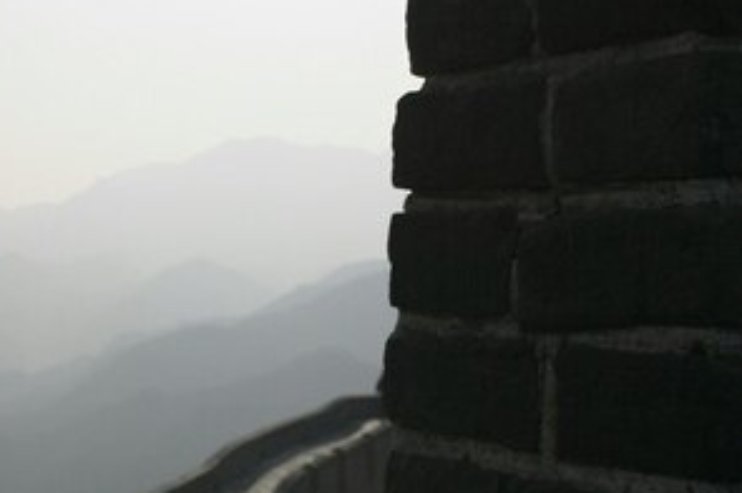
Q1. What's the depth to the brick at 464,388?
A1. About 2.21 meters

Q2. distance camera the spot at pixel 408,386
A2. About 2.29 meters

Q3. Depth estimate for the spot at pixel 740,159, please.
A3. About 1.96 meters

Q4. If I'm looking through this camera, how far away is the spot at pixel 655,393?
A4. About 2.00 meters

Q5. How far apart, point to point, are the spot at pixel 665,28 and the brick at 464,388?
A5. About 0.41 meters

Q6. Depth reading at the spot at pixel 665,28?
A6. About 1.99 meters

